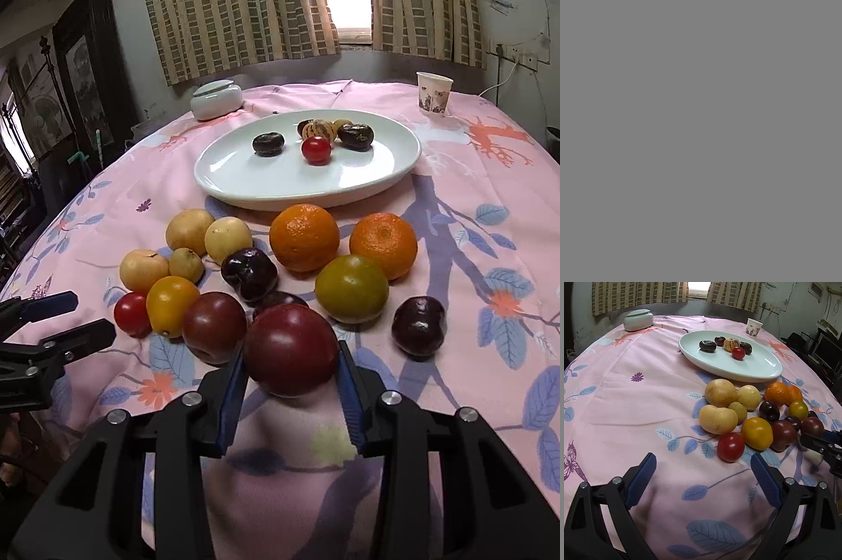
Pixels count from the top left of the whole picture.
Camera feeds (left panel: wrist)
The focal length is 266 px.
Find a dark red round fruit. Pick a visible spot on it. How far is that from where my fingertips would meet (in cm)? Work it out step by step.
Where the fingertips would meet: pixel (295, 354), depth ≈ 12.9 cm
Dark red round fruit: pixel (290, 345), depth ≈ 10.1 cm
Forward = object depth − fingertip depth = 10.1 − 12.9 = -2.8 cm
Right of the fingertips ≈ -0.2 cm
Down from the fingertips ≈ -1.2 cm
Distance = √(forward² + right² + down²) = √((-2.8)² + (-0.2)² + (-1.2)²) = 3.1 cm
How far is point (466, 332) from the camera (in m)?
0.132
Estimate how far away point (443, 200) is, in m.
0.212
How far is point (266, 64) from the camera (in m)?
0.953
